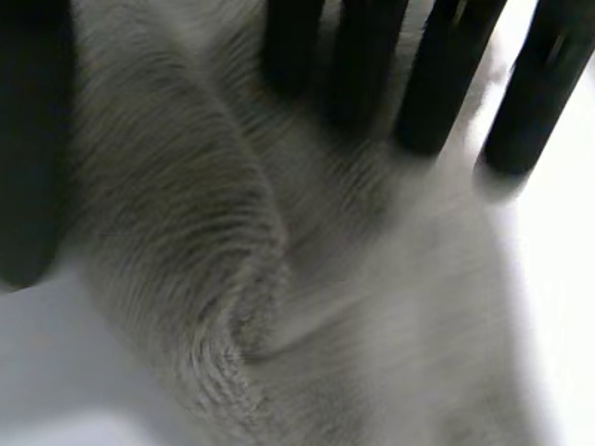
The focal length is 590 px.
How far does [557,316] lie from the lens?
0.324 m

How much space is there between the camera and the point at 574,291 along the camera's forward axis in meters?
0.355

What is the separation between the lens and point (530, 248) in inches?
13.17

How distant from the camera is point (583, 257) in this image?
38.9cm

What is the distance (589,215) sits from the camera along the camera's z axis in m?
0.432

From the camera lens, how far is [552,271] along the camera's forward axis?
345 mm

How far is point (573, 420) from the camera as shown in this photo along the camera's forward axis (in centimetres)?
28.7
